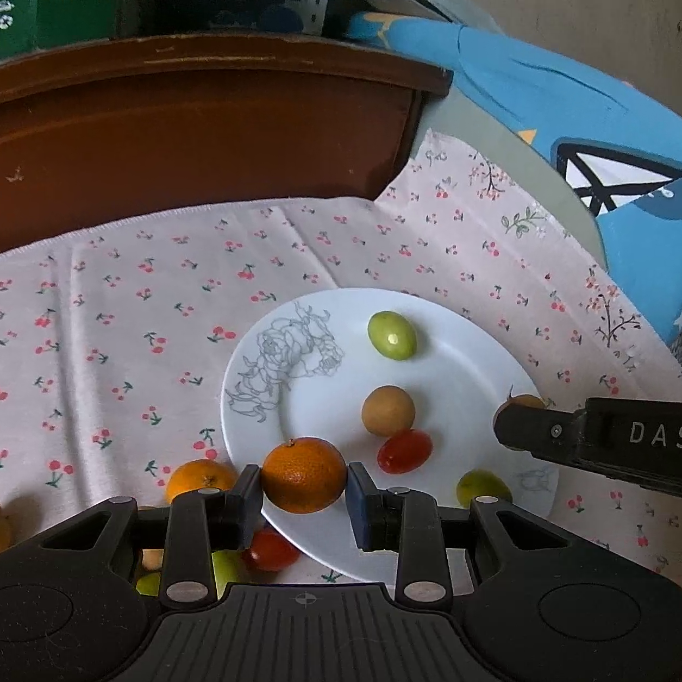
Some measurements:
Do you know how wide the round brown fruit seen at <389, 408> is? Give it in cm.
About 2.9 centimeters.

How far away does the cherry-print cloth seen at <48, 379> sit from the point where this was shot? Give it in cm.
About 21.2 centimeters.

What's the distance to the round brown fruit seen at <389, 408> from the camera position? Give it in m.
About 0.208 meters.

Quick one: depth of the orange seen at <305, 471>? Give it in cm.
About 14.2 centimeters.

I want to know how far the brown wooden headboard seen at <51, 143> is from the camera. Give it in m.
About 0.234 meters.

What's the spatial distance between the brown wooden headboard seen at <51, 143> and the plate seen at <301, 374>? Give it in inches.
About 10.6 inches.

